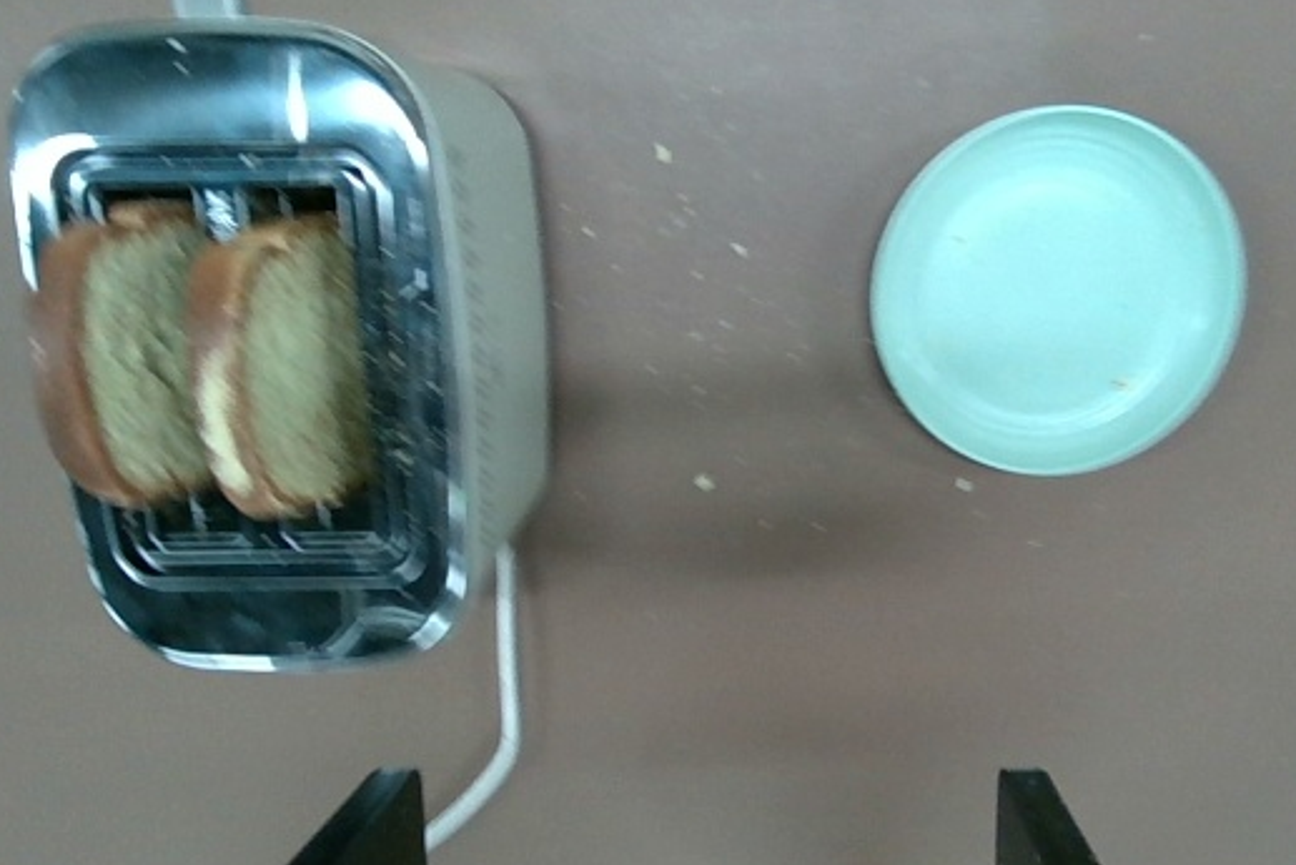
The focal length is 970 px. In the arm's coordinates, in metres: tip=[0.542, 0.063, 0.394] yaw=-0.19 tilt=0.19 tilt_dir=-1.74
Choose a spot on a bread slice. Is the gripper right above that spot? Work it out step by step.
Bread slice: at (106, 309)
Going straight down, the gripper lands at: (752, 339)
Error right in the image ≈ -0.212 m
Error up in the image ≈ 0.056 m
Image right, in the arm's axes = (cos(yaw), sin(yaw)) = (cos(-0.19), sin(-0.19)) = (0.982, -0.189)
Image up, in the arm's axes = (-sin(yaw), cos(yaw)) = (0.189, 0.982)
Move = error right · image right + error up · image up = -0.212 · (0.982, -0.189) + 0.056 · (0.189, 0.982) = (-0.198, 0.095) m
New position = tip + move = (0.542, 0.063) + (-0.198, 0.095) = (0.344, 0.158) m
Length of the move = √((-0.198)² + 0.095²) = 0.220 m
Lined up (within 0.02 m)? 0.220 ≥ 0.02, so no
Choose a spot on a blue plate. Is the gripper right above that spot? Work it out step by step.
Blue plate: at (1059, 272)
Going straight down, the gripper lands at: (752, 339)
Error right in the image ≈ 0.171 m
Error up in the image ≈ 0.035 m
Image right, in the arm's axes = (cos(yaw), sin(yaw)) = (cos(-0.19), sin(-0.19)) = (0.982, -0.189)
Image up, in the arm's axes = (-sin(yaw), cos(yaw)) = (0.189, 0.982)
Move = error right · image right + error up · image up = 0.171 · (0.982, -0.189) + 0.035 · (0.189, 0.982) = (0.175, 0.002) m
New position = tip + move = (0.542, 0.063) + (0.175, 0.002) = (0.717, 0.065) m
Length of the move = √(0.175² + 0.002²) = 0.175 m
Lined up (within 0.02 m)? 0.175 ≥ 0.02, so no
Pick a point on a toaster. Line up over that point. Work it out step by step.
Toaster: at (224, 109)
Going straight down, the gripper lands at: (752, 339)
Error right in the image ≈ -0.179 m
Error up in the image ≈ 0.121 m
Image right, in the arm's axes = (cos(yaw), sin(yaw)) = (cos(-0.19), sin(-0.19)) = (0.982, -0.189)
Image up, in the arm's axes = (-sin(yaw), cos(yaw)) = (0.189, 0.982)
Move = error right · image right + error up · image up = -0.179 · (0.982, -0.189) + 0.121 · (0.189, 0.982) = (-0.153, 0.153) m
New position = tip + move = (0.542, 0.063) + (-0.153, 0.153) = (0.389, 0.216) m
Length of the move = √((-0.153)² + 0.153²) = 0.216 m
Lined up before moving (within 0.02 m)? 0.216 ≥ 0.02, so no
